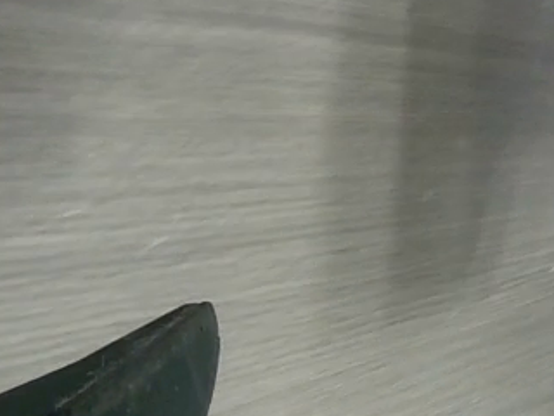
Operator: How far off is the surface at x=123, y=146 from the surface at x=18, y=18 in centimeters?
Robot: 4 centimetres
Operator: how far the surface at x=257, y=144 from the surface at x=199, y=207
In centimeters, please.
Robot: 2 centimetres
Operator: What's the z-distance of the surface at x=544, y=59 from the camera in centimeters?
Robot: 28 centimetres
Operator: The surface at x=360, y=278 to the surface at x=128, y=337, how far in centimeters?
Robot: 15 centimetres
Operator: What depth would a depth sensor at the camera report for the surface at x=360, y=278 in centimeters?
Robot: 27 centimetres
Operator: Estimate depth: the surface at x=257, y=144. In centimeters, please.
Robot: 21 centimetres
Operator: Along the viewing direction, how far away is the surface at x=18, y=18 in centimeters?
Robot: 16 centimetres
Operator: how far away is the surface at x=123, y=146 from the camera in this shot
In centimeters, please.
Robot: 19 centimetres
